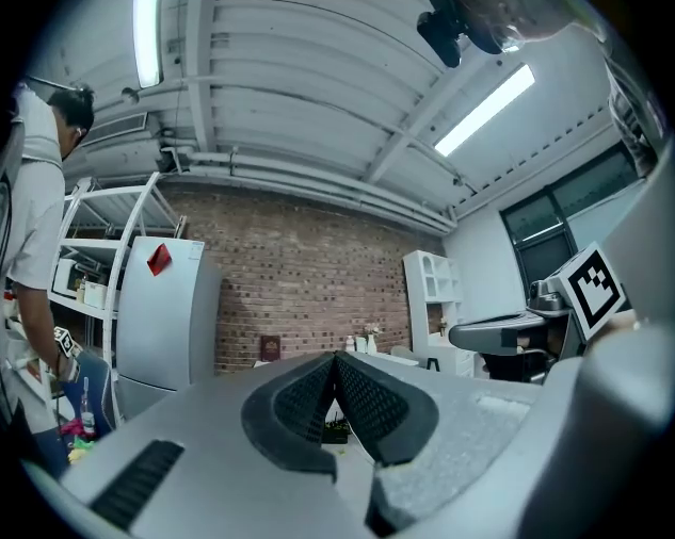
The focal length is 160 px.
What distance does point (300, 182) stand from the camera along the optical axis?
158.5 centimetres

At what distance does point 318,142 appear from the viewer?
4.964ft

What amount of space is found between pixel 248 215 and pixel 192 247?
3.042 feet

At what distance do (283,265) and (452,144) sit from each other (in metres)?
2.062

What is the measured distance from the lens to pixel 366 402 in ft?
0.238

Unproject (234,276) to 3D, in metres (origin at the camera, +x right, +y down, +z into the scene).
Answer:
(-0.953, 0.065, 1.330)

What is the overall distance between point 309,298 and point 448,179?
2.564 metres

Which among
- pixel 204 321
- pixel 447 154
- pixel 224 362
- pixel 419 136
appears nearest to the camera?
pixel 204 321

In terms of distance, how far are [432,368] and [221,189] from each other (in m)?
3.105

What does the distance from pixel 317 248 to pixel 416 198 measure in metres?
1.918

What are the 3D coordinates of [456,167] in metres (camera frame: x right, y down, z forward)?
(1.662, -1.413, 1.702)

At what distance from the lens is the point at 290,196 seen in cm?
181.1

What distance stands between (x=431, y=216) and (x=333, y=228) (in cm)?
157.4

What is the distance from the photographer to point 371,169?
70.50 inches

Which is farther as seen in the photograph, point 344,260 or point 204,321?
point 344,260

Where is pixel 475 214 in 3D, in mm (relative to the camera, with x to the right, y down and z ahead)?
(2387, -949, 2206)

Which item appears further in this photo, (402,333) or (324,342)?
(402,333)

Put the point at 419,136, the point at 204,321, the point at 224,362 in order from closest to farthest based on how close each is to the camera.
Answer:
the point at 204,321
the point at 224,362
the point at 419,136

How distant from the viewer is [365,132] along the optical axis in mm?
1411

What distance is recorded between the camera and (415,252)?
1966mm

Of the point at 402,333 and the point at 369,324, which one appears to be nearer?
the point at 369,324

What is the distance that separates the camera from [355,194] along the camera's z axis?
1.829 m

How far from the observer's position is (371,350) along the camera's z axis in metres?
1.496
